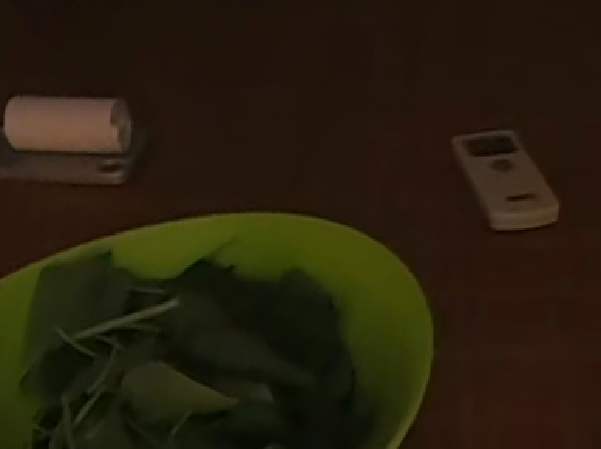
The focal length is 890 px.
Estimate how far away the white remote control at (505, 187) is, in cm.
72.5
